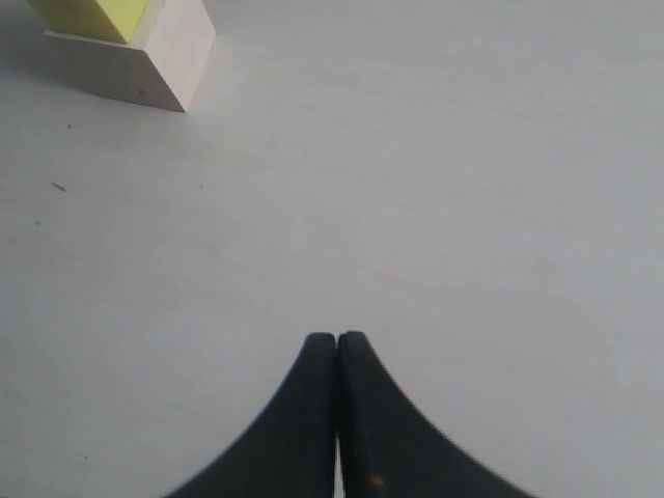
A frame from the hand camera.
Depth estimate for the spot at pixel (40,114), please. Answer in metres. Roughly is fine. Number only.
0.43
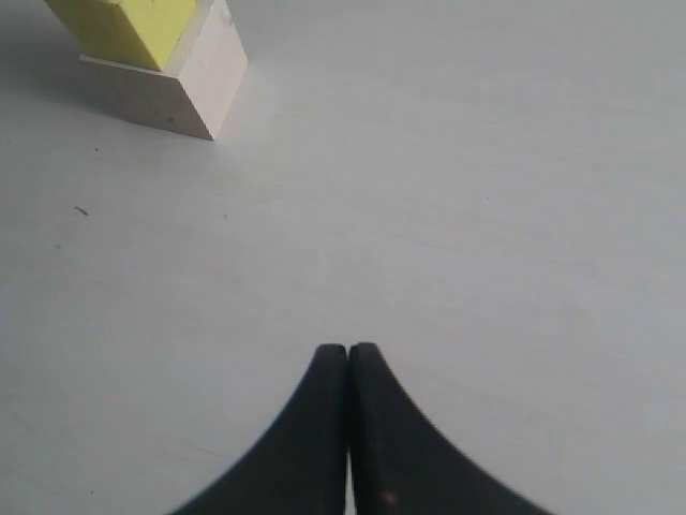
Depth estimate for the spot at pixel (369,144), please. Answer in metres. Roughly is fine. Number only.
0.42
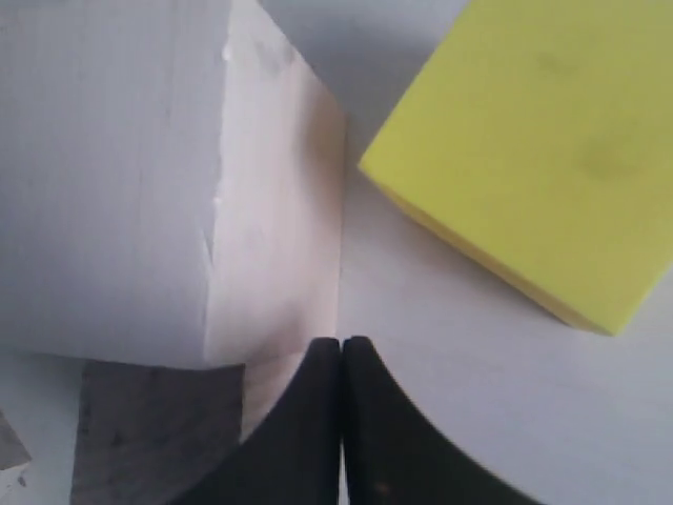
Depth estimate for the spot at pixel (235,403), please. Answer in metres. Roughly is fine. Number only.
0.12
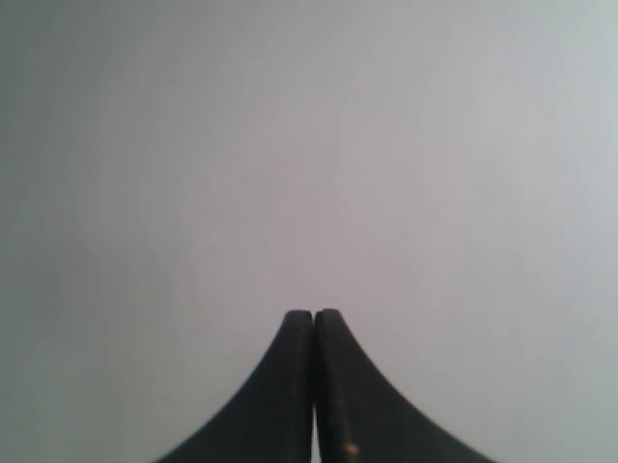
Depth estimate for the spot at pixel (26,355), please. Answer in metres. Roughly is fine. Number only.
0.73
